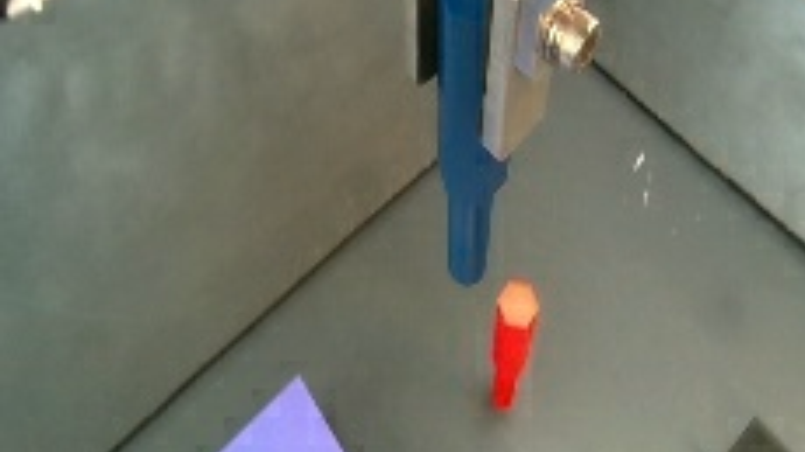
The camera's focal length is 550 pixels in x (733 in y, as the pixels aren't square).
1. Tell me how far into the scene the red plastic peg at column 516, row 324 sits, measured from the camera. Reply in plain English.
Roughly 30.0 cm from the viewpoint.
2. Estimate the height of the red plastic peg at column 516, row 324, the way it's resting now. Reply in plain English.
Its top is 10.1 cm up.
